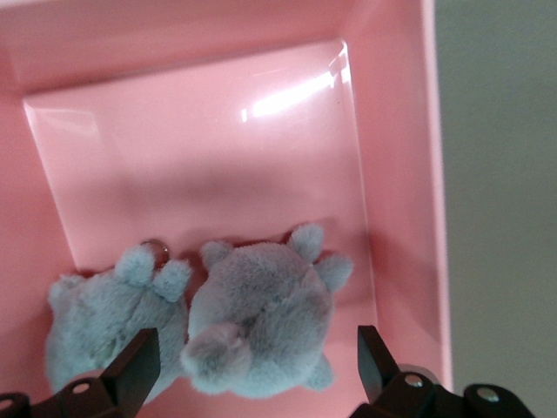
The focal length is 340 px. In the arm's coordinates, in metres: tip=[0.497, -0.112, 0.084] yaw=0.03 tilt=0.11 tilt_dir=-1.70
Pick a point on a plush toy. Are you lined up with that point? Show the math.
Plush toy: pixel (262, 308)
Where the gripper would land: (262, 301)
Offset right in the image ≈ 0.000 m
Offset up in the image ≈ -0.004 m
Image right, in the arm's axes = (cos(yaw), sin(yaw)) = (cos(0.03), sin(0.03)) = (1.000, 0.030)
Image up, in the arm's axes = (-sin(yaw), cos(yaw)) = (-0.030, 1.000)
Move = offset right × image right + offset up × image up = 0.000 × (1.000, 0.030) + (-0.004) × (-0.030, 1.000) = (0.000, -0.004) m
Target = tip + move = (0.497, -0.112) + (0.000, -0.004) = (0.497, -0.116) m
Distance to move = √(0.000² + (-0.004)²) = 0.004 m
Lined up (within 0.02 m)? 0.004 < 0.02, so yes
